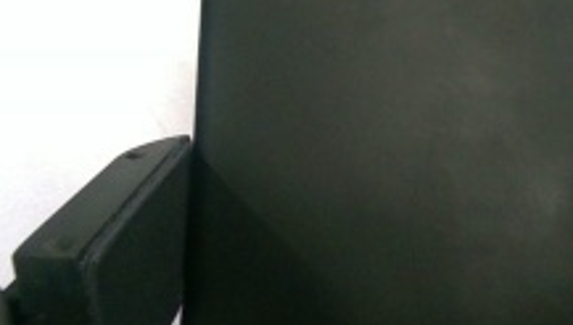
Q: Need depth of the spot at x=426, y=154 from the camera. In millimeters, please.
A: 85 millimeters
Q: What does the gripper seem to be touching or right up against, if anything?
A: A large, flat dark surface
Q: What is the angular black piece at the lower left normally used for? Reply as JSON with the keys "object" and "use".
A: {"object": "gripper finger", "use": "gripping and holding things"}
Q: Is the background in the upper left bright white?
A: Yes, it's bright white.
